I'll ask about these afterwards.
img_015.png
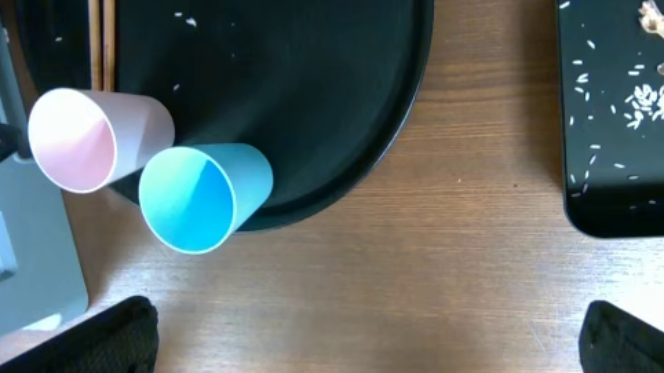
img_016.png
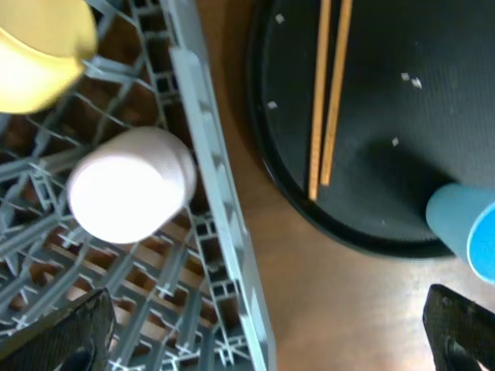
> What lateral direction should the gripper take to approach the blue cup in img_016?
right
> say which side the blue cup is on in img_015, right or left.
left
